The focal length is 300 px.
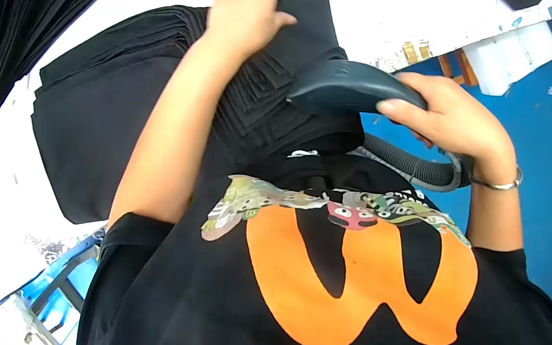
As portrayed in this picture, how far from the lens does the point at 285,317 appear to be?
14.6 centimetres

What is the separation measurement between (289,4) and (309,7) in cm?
2.7

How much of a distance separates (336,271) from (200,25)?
1.047 ft

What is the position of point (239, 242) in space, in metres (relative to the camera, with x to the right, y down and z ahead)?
(-0.022, 0.041, 0.173)

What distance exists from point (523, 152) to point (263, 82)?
1.627 m

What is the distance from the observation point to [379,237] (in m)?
0.170

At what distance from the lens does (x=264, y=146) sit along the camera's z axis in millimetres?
357

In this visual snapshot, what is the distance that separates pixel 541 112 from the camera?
1179 mm

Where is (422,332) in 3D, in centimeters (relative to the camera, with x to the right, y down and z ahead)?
(8.1, 9.0, 13.4)

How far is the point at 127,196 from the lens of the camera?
269mm

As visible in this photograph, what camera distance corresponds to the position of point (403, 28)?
14.55 inches

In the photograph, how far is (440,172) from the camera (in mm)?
389

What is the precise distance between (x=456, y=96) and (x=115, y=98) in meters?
0.426

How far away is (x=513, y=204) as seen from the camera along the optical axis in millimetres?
240

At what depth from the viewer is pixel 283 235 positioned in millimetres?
167

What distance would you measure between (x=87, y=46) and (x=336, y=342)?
0.504 meters

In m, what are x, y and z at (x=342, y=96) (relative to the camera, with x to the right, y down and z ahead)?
(0.066, -0.077, 0.289)

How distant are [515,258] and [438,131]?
181 mm
